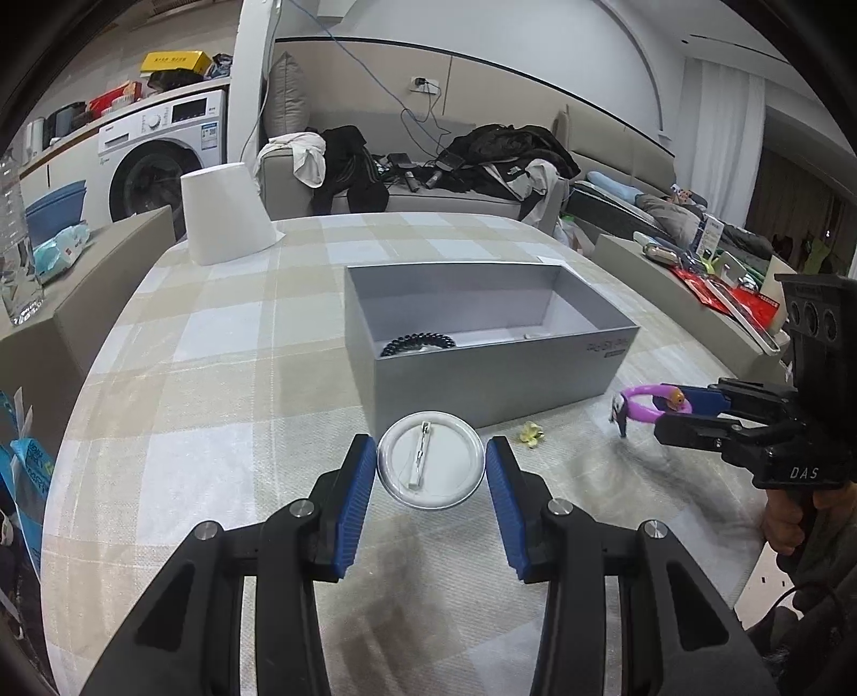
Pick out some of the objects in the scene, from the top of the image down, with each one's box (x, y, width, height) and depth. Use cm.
gray sofa: [259, 112, 309, 122], 96.6 cm
black jacket: [447, 124, 133, 55], 127.8 cm
black jacket: [311, 125, 78, 90], 111.2 cm
white paper cup: [181, 163, 102, 103], 31.6 cm
gray box: [344, 262, 294, 175], 19.3 cm
black coiled hair tie: [380, 333, 76, 24], 23.9 cm
white paper cup: [378, 412, 107, 99], 12.2 cm
small yellow hair clip: [518, 421, 26, 28], 18.9 cm

